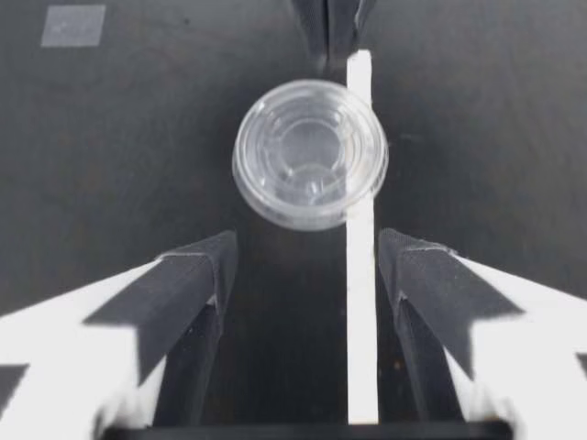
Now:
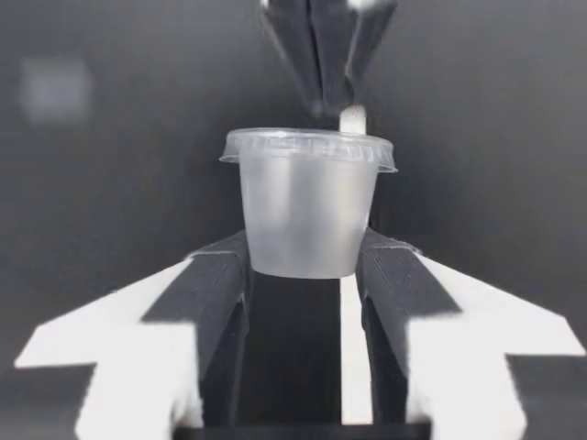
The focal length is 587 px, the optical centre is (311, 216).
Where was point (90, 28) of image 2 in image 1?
out of view
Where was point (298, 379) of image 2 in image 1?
[303, 287]
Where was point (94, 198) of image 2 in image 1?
[101, 112]
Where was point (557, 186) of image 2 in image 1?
[563, 104]
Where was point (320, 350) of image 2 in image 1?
[325, 259]
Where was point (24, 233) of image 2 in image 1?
[31, 145]
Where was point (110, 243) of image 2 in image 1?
[117, 155]
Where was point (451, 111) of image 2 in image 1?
[459, 30]
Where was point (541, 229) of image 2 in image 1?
[546, 145]
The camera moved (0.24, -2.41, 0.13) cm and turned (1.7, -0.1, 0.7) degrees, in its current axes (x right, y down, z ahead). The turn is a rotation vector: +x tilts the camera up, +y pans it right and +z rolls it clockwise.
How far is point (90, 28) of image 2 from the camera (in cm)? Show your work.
In image 1: out of view, so can't triangulate
Depth by eye: about 23.0 cm
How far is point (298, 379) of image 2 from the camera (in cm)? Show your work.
In image 1: (303, 287)
Lens distortion: small
Corrected for the turn = (303, 287) rotated by (-1.7, 0.1, -0.7) degrees = (305, 305)
Parallax in y = 305 - 379 = -74 px
Pixels from centre = 305 - 216 = 89 px
Depth = (focal length * move down - pixels from centre * move ahead) / parallax = (587 * (-2.41) - 89 * 0.13) / (-74) = (-1414.67 - 11.57) / (-74) = -1426.24 / (-74) = 19.3 cm
